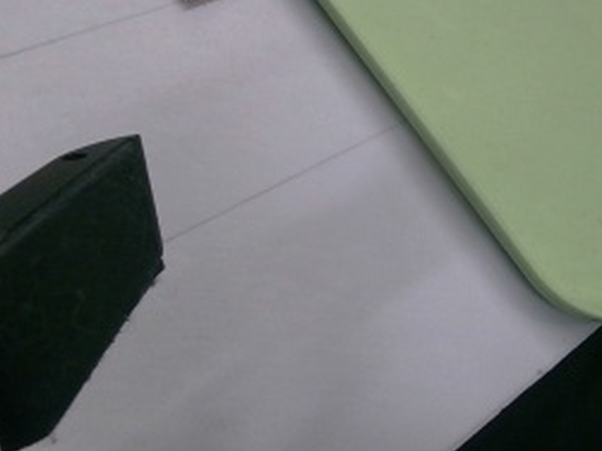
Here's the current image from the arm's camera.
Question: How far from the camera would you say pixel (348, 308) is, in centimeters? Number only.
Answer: 17.2

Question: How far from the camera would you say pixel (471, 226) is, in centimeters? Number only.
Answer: 18.8

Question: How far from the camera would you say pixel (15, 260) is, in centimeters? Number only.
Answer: 6.3

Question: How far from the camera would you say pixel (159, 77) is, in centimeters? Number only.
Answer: 20.1

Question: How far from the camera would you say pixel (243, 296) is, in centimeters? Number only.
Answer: 17.1

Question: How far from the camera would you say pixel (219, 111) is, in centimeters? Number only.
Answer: 19.7

